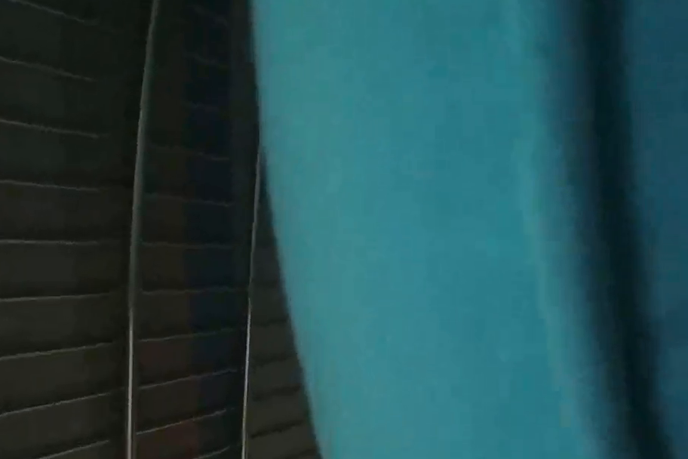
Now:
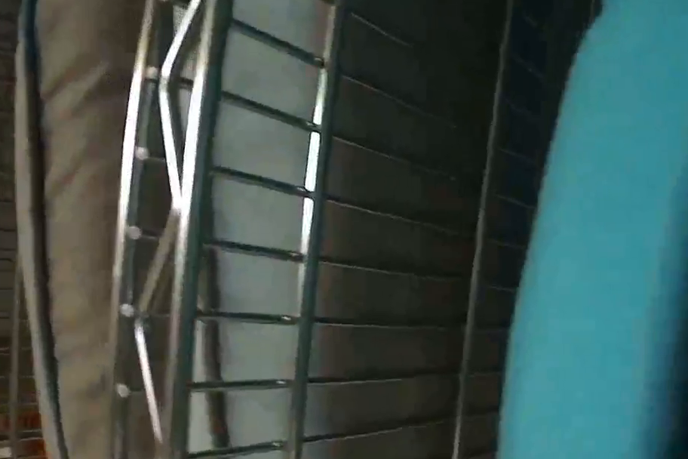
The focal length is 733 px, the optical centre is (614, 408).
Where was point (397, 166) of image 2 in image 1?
[27, 72]
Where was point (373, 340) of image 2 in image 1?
[7, 257]
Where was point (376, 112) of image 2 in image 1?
[1, 16]
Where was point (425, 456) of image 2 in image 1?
[92, 382]
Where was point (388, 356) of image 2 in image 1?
[28, 274]
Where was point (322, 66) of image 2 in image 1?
out of view
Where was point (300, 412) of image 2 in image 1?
out of view
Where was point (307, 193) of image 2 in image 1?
out of view
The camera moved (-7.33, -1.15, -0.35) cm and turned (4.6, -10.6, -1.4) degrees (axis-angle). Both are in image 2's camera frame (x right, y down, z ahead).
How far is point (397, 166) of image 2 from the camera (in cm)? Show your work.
In image 1: (27, 72)
Lens distortion: too large to triangulate
Depth ≈ 25.6 cm
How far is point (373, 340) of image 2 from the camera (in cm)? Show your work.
In image 1: (7, 257)
Lens distortion: too large to triangulate
Depth ≈ 26.3 cm
